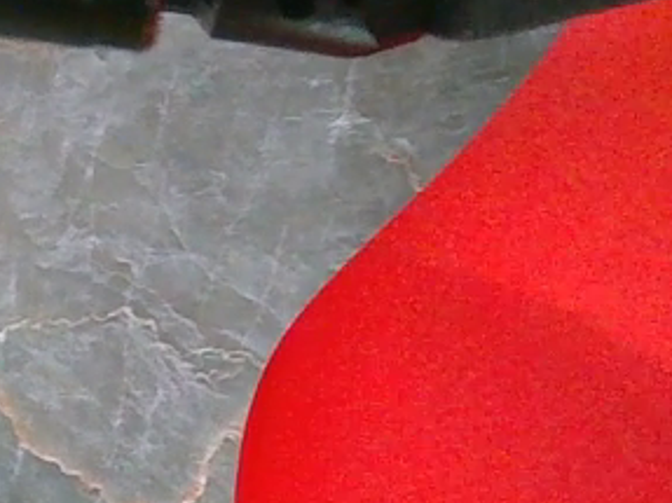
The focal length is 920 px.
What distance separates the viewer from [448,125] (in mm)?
149

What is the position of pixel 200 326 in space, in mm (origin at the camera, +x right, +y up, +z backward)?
(-26, -14, -175)

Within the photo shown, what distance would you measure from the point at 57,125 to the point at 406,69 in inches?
4.11

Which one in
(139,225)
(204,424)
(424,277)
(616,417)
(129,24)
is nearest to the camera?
(129,24)

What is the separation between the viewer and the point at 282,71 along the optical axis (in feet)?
0.580

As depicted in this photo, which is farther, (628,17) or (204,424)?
(204,424)

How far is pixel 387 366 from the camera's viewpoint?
5.51 inches

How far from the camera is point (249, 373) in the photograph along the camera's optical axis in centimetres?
16.4

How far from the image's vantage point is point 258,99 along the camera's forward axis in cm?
17.9

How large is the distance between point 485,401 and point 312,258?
4.5 centimetres

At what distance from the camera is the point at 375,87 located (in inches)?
6.32

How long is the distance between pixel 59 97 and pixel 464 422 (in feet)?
0.471

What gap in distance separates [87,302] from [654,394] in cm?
12.6

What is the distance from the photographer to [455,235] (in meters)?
0.138

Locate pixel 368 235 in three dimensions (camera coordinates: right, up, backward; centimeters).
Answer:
(0.5, 0.2, -15.4)

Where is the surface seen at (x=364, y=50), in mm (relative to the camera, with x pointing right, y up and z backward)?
(2, 18, -85)

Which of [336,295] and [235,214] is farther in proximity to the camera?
[235,214]

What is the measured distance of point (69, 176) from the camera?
0.216m

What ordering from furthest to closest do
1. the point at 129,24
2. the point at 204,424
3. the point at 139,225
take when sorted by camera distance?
the point at 139,225 > the point at 204,424 > the point at 129,24

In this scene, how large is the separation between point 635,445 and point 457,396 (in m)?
0.025

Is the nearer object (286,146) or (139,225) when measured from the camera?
(286,146)

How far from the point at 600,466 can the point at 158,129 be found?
0.119 meters

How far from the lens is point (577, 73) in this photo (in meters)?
0.131
